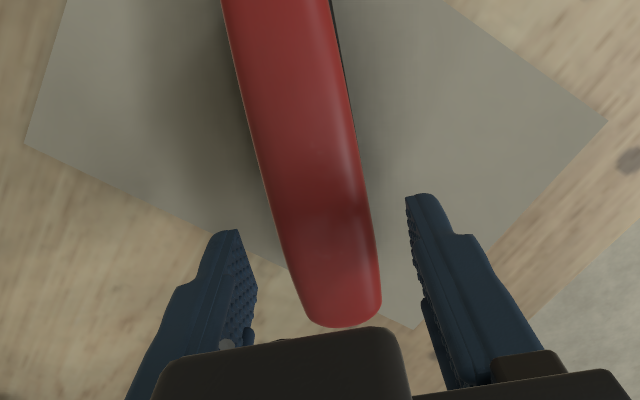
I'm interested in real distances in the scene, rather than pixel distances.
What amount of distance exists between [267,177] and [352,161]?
0.030 meters

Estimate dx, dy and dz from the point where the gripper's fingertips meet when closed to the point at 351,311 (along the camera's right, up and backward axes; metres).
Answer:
(0.010, -0.028, -0.013)

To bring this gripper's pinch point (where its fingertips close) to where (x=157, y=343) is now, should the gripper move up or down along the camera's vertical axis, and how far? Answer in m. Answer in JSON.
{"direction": "down", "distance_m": 0.020}

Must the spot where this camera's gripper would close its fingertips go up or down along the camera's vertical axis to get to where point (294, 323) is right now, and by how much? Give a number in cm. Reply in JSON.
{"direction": "down", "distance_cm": 5.6}

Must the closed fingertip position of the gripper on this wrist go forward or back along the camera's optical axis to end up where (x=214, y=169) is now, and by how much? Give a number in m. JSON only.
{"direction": "forward", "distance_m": 0.048}

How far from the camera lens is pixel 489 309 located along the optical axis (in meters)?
0.094

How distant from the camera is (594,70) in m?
0.187

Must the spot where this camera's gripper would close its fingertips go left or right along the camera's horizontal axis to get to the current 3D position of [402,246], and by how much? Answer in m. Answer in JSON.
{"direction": "right", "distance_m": 0.041}

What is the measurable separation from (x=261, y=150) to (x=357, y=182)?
0.035m

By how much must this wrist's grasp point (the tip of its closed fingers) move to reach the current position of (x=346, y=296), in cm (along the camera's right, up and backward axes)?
(0.8, -2.1, -0.9)

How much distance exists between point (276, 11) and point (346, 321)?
0.386 feet

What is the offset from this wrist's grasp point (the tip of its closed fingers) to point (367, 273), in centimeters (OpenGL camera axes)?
(1.5, -1.2, -0.5)

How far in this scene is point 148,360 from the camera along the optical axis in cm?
10.2

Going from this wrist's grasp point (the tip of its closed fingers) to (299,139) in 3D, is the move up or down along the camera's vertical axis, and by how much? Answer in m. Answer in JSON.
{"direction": "up", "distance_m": 0.036}

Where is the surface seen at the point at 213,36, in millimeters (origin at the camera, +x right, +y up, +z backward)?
(-44, 68, -178)

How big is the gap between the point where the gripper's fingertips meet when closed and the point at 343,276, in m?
0.015

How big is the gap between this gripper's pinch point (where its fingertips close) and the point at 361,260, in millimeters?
14

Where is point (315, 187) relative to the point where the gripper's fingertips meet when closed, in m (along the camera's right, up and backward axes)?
(-0.004, 0.021, 0.011)

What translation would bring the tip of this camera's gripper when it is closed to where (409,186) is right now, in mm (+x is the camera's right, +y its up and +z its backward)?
(41, 23, -52)

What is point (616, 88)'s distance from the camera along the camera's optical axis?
191 millimetres
